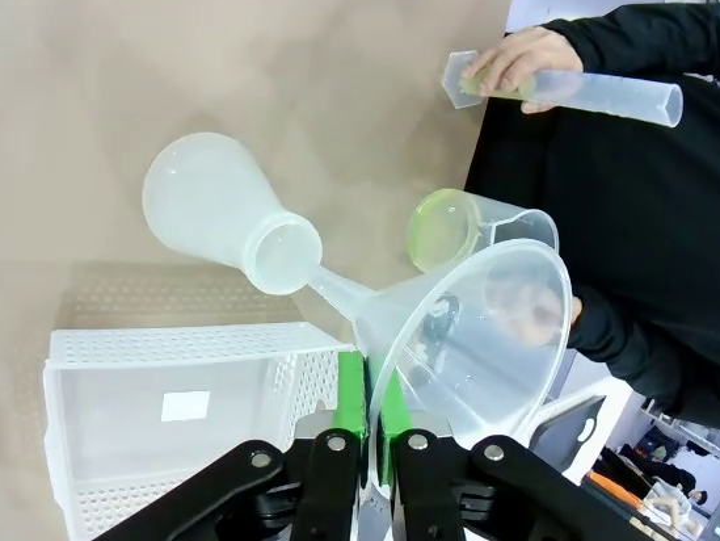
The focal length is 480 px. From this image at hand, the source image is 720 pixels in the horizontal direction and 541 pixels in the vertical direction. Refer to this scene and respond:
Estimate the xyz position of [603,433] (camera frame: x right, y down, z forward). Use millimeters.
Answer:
(935, 626, 1580)

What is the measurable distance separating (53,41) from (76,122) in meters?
0.068

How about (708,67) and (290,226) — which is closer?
(290,226)

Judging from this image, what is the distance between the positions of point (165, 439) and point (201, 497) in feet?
1.402

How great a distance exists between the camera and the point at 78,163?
0.317 m

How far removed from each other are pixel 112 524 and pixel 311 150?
425mm

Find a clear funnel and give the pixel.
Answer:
(481,338)

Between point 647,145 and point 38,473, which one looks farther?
point 647,145

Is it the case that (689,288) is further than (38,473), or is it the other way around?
(689,288)

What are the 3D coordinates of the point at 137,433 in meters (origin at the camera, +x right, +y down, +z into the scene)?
(-0.227, 0.168, 0.429)

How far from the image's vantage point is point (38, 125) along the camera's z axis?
28.8cm

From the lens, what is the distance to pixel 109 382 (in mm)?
394

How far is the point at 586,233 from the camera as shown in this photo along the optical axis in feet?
1.698

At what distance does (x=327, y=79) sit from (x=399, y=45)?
9.3 centimetres

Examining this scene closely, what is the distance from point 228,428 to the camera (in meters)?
0.498

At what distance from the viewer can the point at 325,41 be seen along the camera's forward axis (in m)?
0.402

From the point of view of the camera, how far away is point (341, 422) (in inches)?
4.48

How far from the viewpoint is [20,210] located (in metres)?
0.300
